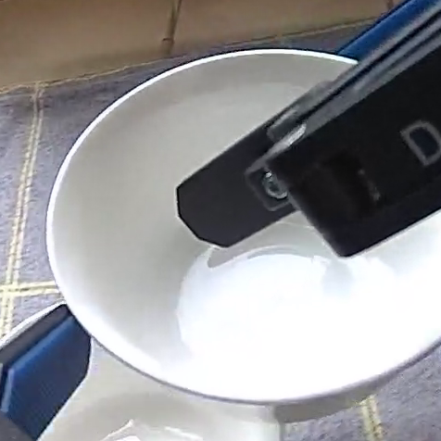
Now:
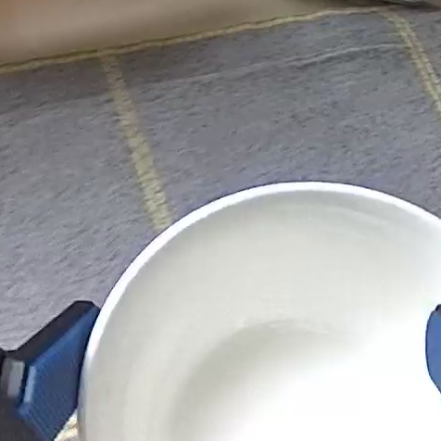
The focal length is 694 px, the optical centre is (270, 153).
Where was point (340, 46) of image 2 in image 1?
out of view
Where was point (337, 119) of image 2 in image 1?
out of view
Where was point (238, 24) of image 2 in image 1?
out of view
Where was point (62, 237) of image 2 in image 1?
out of view
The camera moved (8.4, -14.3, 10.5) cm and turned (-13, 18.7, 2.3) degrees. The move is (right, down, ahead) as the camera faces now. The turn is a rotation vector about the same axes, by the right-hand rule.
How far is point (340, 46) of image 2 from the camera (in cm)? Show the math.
In image 1: out of view, so can't triangulate
Depth: about 33.4 cm
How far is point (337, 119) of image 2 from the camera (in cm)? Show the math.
In image 1: out of view, so can't triangulate
Depth: about 31.6 cm
